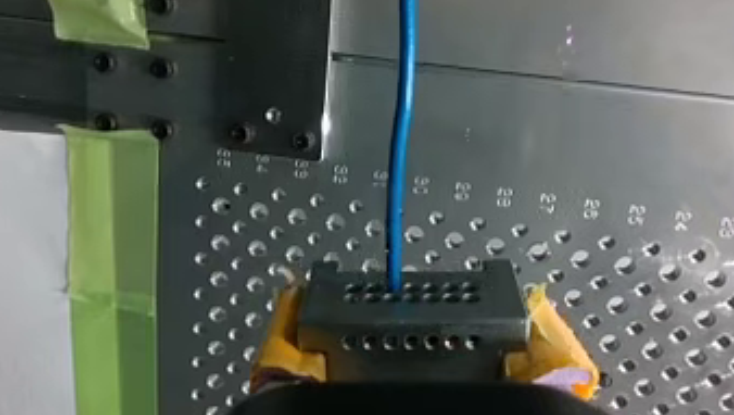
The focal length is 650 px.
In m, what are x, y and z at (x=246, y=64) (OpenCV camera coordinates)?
(-0.057, -0.068, 0.314)

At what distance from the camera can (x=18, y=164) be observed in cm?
35.6

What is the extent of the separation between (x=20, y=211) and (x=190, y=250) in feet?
0.318

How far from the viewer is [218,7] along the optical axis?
313 millimetres

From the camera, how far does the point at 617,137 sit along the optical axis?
289mm

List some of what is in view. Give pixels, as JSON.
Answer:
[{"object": "blue cable", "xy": [405, 105]}]

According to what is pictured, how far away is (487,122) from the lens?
11.77 inches

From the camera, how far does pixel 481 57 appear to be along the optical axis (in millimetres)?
293

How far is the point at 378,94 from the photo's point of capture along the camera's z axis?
12.07 inches

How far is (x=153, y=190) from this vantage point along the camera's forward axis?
1.125 feet

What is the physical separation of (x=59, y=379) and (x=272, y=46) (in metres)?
0.231

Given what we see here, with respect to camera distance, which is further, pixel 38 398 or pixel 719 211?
pixel 38 398

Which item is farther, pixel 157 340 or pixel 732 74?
pixel 157 340

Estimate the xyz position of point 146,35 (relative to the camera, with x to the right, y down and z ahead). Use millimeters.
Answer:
(-106, -82, 324)

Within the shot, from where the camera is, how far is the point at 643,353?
30.9cm

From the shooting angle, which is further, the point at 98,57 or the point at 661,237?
the point at 98,57

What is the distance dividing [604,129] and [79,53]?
257 mm

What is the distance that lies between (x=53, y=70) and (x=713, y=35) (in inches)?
12.29
